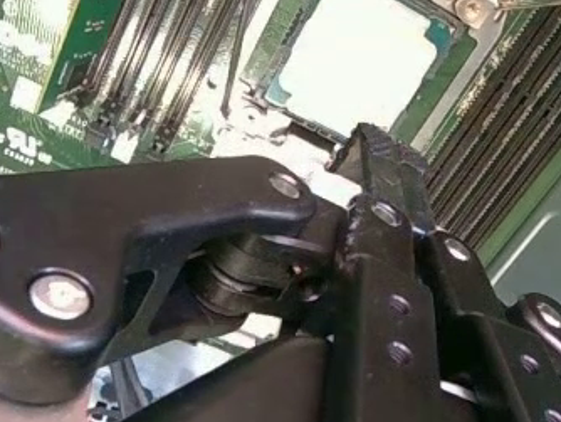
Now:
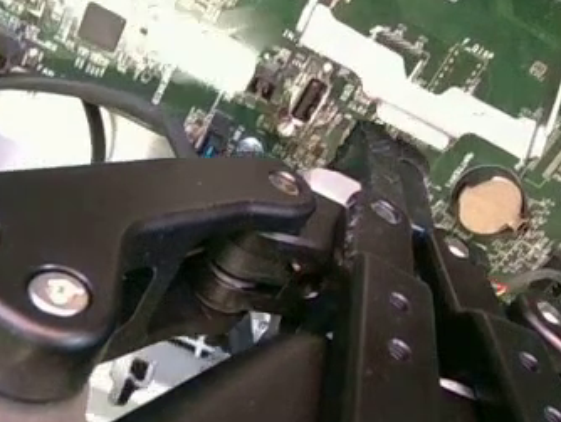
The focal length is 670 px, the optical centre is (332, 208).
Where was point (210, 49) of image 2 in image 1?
hidden
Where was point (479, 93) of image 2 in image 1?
hidden
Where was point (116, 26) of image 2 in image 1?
hidden
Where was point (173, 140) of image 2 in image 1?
hidden
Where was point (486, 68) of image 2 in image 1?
hidden
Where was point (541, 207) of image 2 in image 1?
hidden
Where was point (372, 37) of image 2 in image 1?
hidden
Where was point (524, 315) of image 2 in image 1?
on the gripper
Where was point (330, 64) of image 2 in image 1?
hidden
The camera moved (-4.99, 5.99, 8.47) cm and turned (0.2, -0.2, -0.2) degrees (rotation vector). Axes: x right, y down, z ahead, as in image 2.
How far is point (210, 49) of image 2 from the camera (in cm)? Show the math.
Same point in image 1: hidden, so can't triangulate
Estimated depth ≈ 18.4 cm
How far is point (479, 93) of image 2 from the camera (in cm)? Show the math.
Same point in image 1: hidden, so can't triangulate
Estimated depth ≈ 19.0 cm
